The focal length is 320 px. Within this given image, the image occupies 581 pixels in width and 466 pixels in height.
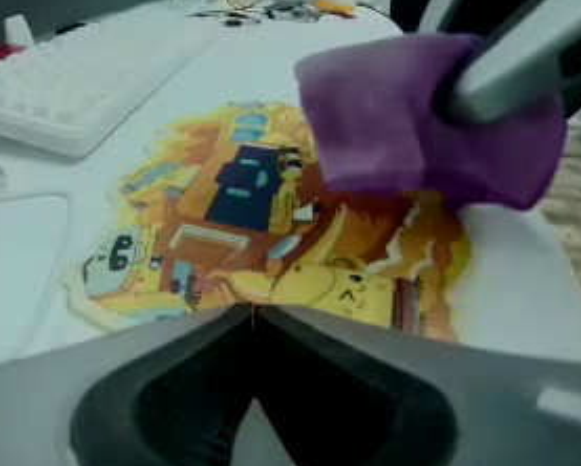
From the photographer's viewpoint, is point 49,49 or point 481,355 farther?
point 49,49

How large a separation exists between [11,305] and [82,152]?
0.105 m

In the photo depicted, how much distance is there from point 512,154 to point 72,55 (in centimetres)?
32.3

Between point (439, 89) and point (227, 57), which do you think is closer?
point (439, 89)

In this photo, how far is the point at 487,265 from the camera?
0.154 m

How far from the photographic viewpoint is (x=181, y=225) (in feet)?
0.490

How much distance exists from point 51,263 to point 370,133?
146 millimetres

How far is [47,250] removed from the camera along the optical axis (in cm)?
12.7

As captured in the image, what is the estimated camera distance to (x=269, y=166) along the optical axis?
0.189m

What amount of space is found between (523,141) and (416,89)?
0.062 metres

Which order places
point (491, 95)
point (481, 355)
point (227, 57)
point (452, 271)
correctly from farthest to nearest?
point (227, 57) → point (452, 271) → point (491, 95) → point (481, 355)

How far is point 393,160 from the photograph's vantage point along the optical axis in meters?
0.110

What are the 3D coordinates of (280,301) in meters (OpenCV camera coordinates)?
(-0.004, 0.028, 0.130)

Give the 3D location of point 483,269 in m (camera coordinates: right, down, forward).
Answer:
(0.096, 0.021, 0.152)

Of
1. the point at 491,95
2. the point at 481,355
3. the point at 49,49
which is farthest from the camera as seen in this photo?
the point at 49,49

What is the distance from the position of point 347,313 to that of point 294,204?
0.214 feet

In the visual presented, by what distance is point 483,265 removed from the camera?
0.154 metres

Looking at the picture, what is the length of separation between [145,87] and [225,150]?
0.107 meters

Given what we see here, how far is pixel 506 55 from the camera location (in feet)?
0.329

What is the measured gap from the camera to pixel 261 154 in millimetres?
198

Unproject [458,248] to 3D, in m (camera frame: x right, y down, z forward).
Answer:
(0.086, 0.011, 0.160)

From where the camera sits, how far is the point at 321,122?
11.0cm

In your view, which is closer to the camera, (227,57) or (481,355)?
(481,355)
